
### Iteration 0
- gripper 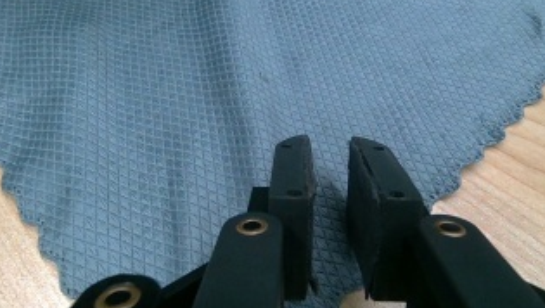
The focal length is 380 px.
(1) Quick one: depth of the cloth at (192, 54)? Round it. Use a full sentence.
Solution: The cloth at (192, 54) is at a depth of 14 cm.

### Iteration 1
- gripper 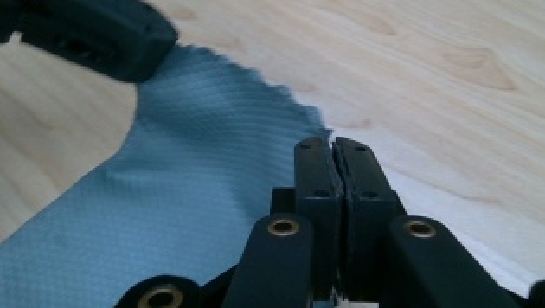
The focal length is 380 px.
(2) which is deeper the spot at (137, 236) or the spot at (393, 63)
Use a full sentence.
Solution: Of the two, the spot at (137, 236) and the spot at (393, 63), the farther is the spot at (393, 63).
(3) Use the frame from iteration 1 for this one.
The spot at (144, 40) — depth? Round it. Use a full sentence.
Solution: The z-distance from the camera to the spot at (144, 40) is 12 cm.
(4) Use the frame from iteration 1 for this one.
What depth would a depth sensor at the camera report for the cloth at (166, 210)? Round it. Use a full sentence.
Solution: The range from the camera to the cloth at (166, 210) is 15 cm.
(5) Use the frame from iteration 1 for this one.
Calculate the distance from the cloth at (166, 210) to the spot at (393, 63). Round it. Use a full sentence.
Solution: Between the cloth at (166, 210) and the spot at (393, 63), the distance is 13 cm.
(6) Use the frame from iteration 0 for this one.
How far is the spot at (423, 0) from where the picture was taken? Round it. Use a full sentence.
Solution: The camera is separated from the spot at (423, 0) by 16 cm.
